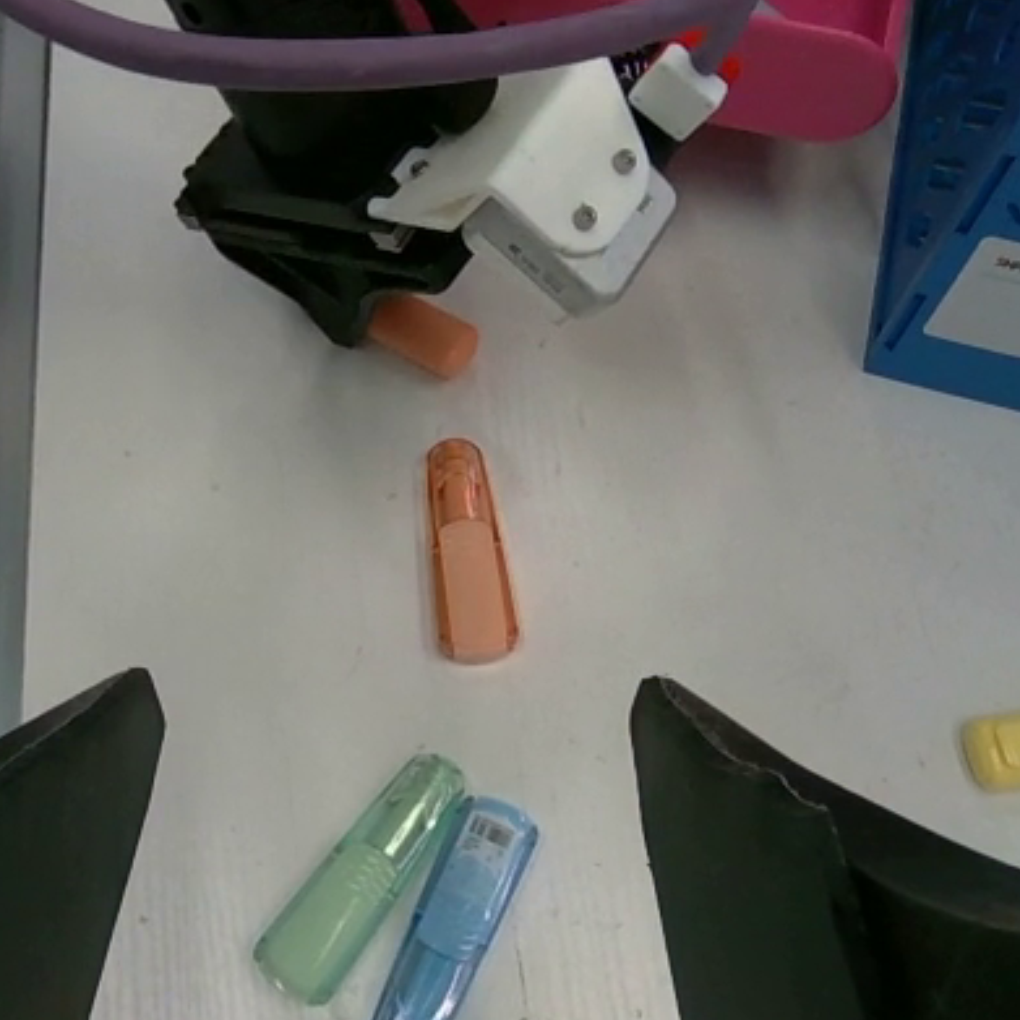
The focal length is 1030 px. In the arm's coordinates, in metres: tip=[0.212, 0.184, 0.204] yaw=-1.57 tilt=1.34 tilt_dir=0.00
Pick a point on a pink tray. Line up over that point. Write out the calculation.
Pink tray: pixel (820, 63)
Going straight down, the gripper lands at: (404, 900)
Error right in the image: about 0.134 m
Error up in the image: about 0.259 m
Image right, in the arm's axes = (cos(yaw), sin(yaw)) = (cos(-1.57), sin(-1.57)) = (0.001, -1.000)
Image up, in the arm's axes = (-sin(yaw), cos(yaw)) = (1.000, 0.001)
Move = error right * image right + error up * image up = 0.134 * (0.001, -1.000) + 0.259 * (1.000, 0.001) = (0.259, -0.134) m
Target = tip + move = (0.212, 0.184) + (0.259, -0.134) = (0.471, 0.050) m
Length of the move = sqrt(0.259^2 + (-0.134)^2) = 0.292 m
Already lined up (within 0.02 m)? 0.292 >= 0.02, so no
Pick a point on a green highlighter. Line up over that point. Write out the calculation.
Green highlighter: pixel (316, 937)
Going straight down, the gripper lands at: (404, 900)
Error right in the image: about -0.026 m
Error up in the image: about -0.012 m
Image right, in the arm's axes = (cos(yaw), sin(yaw)) = (cos(-1.57), sin(-1.57)) = (0.001, -1.000)
Image up, in the arm's axes = (-sin(yaw), cos(yaw)) = (1.000, 0.001)
Move = error right * image right + error up * image up = -0.026 * (0.001, -1.000) + (-0.012) * (1.000, 0.001) = (-0.012, 0.026) m
Target = tip + move = (0.212, 0.184) + (-0.012, 0.026) = (0.200, 0.210) m
Length of the move = sqrt((-0.012)^2 + 0.026^2) = 0.029 m
Already lined up (within 0.02 m)? 0.029 >= 0.02, so no
